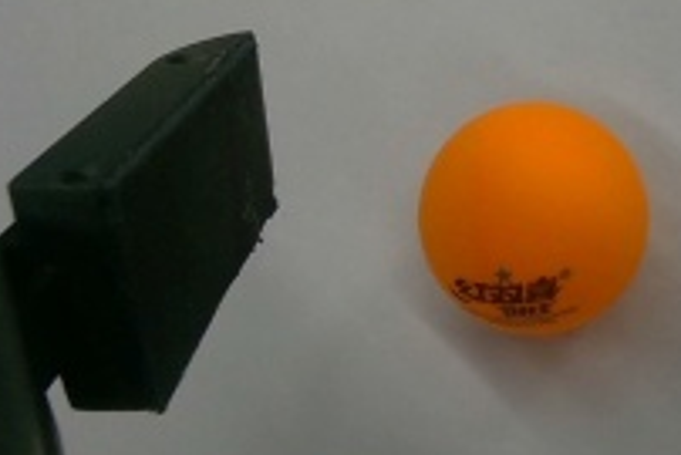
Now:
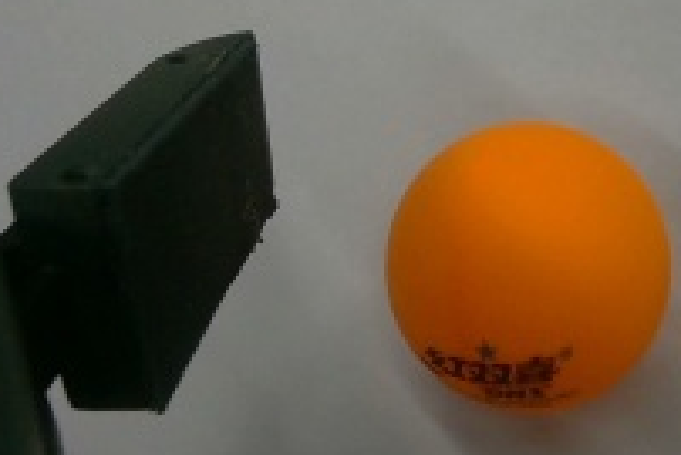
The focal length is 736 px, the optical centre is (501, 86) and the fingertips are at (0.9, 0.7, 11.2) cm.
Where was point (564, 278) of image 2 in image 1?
[564, 216]
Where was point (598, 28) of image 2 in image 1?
[591, 32]
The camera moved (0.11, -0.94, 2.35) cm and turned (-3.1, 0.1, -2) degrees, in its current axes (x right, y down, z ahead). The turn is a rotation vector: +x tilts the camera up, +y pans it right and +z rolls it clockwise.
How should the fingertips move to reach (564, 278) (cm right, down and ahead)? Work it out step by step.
Same point in image 1: (564, 216)
Lens distortion: small
Corrected for the turn = (564, 216) rotated by (3.1, -0.1, 2) degrees = (558, 177)
Disparity in y = 177 - 278 = -101 px
Pixels from centre = 177 - 86 = 91 px
Depth = (focal length × move down - pixels from centre × move ahead) / disparity = (736 × (-0.94) - 91 × 2.35) / (-101) = (-691.84 - 213.85) / (-101) = -905.69 / (-101) = 9.0 cm
Right of the camera = (x - centre x) × depth / focal length = (564 - 501) × 9.0 / 736 = 0.8 cm
Down from the camera = (y - centre y) × depth / focal length = (278 - 86) × 9.0 / 736 = 2.3 cm
Offset = (right, down, depth) - fingertips = (0.8, 2.3, 9.0) - (0.9, 0.7, 11.2) = (-0.1, 1.6, -2.2) cm
Between the fingers? maybe
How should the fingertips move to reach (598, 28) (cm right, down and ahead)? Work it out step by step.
Same point in image 1: (591, 32)
Lens distortion: small
Corrected for the turn = (591, 32) rotated by (3.1, -0.1, 2) degrees = (593, -5)
Disparity in y = -5 - 28 = -33 px
Pixels from centre = -5 - 86 = -91 px
Depth = (focal length × move down - pixels from centre × move ahead) / disparity = (736 × (-0.94) - (-91) × 2.35) / (-33) = (-691.84 - (-213.85)) / (-33) = -477.99 / (-33) = 14.5 cm
Right of the camera = (x - centre x) × depth / focal length = (598 - 501) × 14.5 / 736 = 1.9 cm
Down from the camera = (y - centre y) × depth / focal length = (28 - 86) × 14.5 / 736 = -1.1 cm
Offset = (right, down, depth) - fingertips = (1.9, -1.1, 14.5) - (0.9, 0.7, 11.2) = (1.0, -1.8, 3.3) cm
Between the fingers? no
